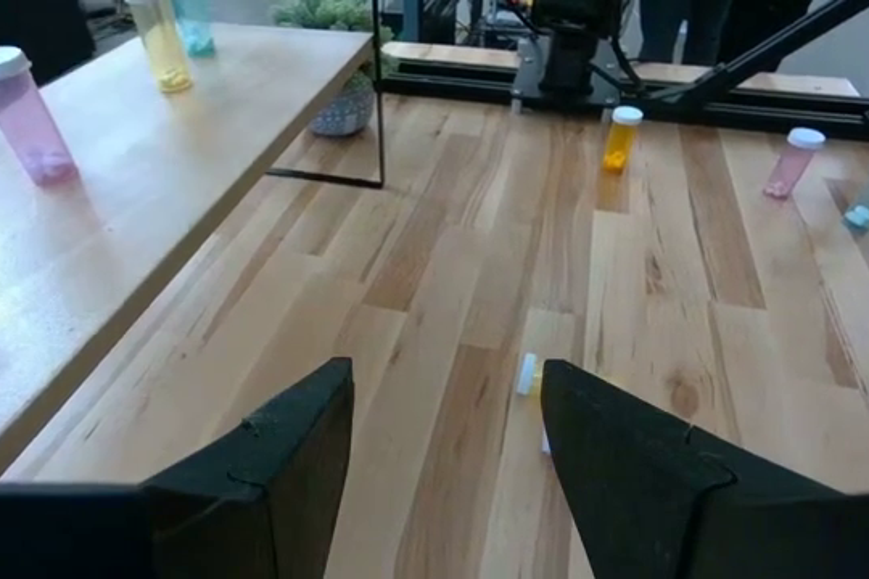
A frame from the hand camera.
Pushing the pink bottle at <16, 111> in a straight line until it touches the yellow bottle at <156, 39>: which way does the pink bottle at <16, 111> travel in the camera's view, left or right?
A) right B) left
A)
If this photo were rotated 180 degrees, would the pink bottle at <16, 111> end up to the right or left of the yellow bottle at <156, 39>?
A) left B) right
B)
